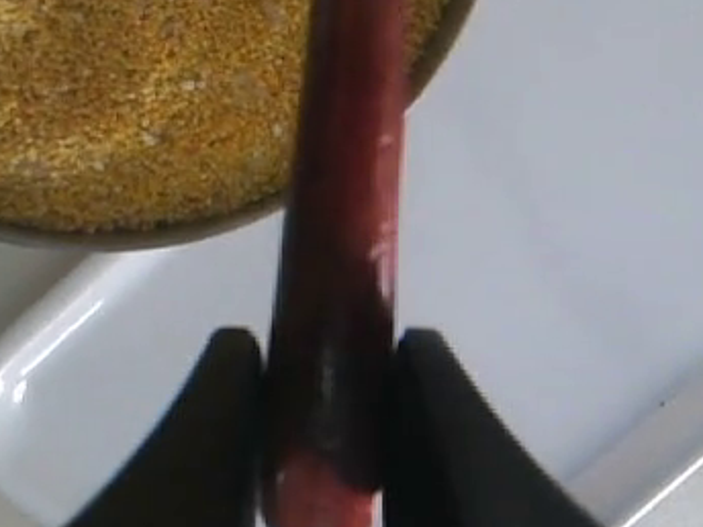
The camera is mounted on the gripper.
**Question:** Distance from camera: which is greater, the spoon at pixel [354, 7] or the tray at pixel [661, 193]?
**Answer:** the tray

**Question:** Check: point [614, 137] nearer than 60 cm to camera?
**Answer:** yes

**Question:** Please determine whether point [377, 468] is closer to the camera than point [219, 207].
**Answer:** yes

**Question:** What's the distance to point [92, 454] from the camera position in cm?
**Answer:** 30.1 cm

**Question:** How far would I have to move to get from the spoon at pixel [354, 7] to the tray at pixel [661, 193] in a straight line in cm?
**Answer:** 23.2 cm

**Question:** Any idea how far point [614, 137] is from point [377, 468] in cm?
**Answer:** 21.8 cm

